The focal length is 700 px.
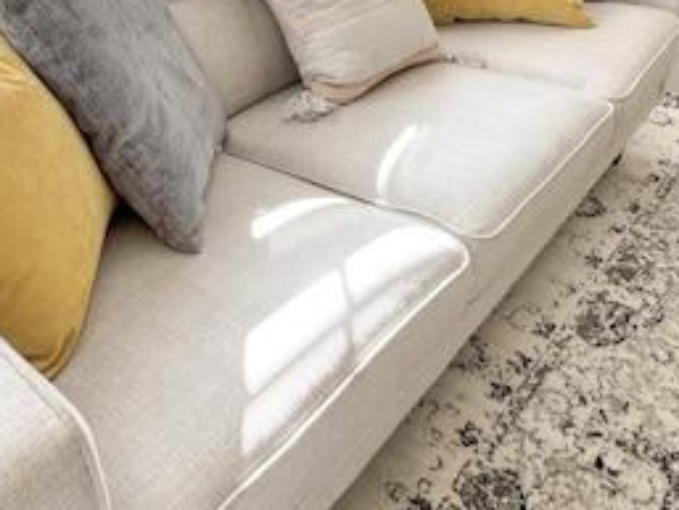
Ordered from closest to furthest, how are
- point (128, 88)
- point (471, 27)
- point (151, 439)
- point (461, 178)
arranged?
point (151, 439)
point (128, 88)
point (461, 178)
point (471, 27)

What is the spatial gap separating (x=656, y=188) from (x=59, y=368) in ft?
5.65

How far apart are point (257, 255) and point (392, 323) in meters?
0.21

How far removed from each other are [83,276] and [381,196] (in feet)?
1.75

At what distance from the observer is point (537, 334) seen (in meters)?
1.55

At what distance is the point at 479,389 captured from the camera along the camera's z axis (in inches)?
56.0

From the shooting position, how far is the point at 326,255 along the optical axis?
102cm

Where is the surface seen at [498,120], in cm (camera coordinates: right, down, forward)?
(30, -27, 135)

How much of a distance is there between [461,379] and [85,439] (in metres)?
0.98

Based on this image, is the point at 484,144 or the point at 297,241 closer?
the point at 297,241

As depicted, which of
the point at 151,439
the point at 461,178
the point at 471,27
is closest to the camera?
the point at 151,439

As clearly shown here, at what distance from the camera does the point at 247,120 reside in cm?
141

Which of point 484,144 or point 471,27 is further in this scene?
point 471,27

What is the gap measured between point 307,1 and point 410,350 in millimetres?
743

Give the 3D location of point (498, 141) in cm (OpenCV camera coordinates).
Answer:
(28, -22, 129)

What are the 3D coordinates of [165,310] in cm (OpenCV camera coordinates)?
(-23, 6, 91)

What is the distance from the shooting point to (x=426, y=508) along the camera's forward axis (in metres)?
1.22

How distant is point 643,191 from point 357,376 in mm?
1408

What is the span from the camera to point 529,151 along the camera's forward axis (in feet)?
4.21

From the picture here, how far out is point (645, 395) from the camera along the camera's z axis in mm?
1438

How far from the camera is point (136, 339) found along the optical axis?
87 cm

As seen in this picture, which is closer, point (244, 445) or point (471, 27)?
point (244, 445)

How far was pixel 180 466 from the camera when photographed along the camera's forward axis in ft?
2.46
